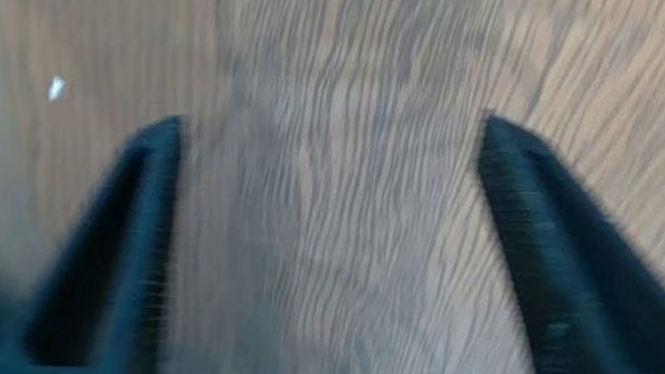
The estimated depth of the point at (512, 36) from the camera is 340 mm.
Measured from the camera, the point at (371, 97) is 369 mm away.
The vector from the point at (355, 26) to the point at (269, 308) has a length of 220 mm.
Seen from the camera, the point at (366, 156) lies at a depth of 395 mm.
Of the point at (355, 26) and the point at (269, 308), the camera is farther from the point at (269, 308).
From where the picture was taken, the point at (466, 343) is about 489 mm away.
